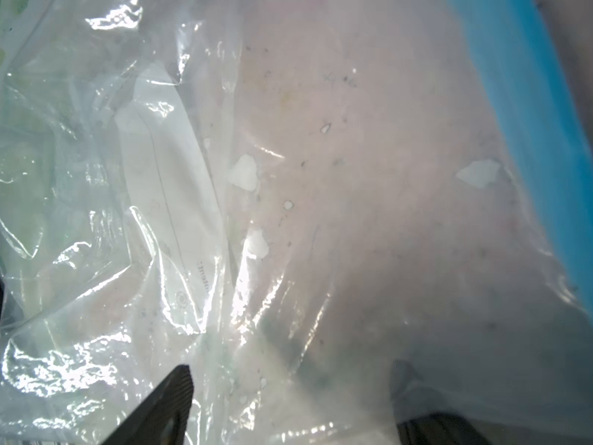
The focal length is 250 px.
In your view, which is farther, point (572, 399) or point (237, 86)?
point (237, 86)

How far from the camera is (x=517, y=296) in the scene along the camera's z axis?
0.272 feet

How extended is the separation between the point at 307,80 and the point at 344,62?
0.017 meters

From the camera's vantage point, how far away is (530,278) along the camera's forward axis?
82mm

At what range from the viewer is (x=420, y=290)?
9.4cm

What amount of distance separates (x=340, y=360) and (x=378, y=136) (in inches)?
3.45

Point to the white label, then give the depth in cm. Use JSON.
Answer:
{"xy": [171, 184], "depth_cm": 14.6}

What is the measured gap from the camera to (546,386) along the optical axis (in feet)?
0.258

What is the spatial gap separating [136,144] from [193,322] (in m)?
0.110

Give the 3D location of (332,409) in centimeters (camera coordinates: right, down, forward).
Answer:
(1.5, 7.5, 10.5)

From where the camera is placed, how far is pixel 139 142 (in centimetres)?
15.6

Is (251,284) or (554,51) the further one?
(251,284)

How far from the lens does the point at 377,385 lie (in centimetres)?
9.8

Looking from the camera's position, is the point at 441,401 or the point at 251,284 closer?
the point at 441,401

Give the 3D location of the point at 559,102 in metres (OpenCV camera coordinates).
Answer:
(0.081, -0.035, 0.082)

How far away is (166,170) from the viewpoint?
0.147 metres

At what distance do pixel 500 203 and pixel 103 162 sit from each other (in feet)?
0.713

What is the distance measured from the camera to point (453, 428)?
63mm
